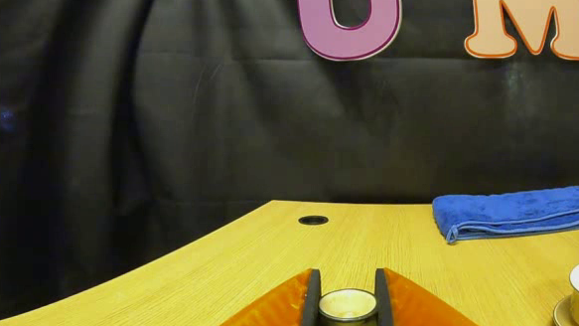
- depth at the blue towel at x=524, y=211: 16.7 inches.
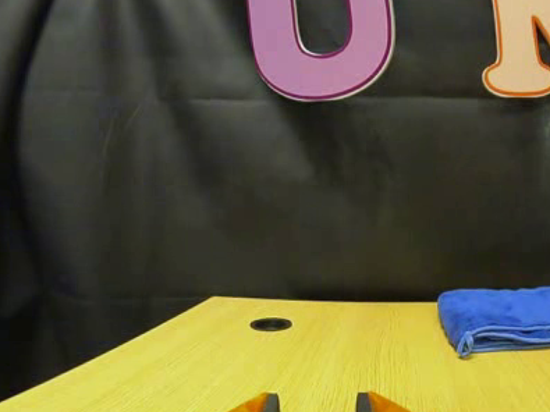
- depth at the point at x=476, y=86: 22.5 inches.
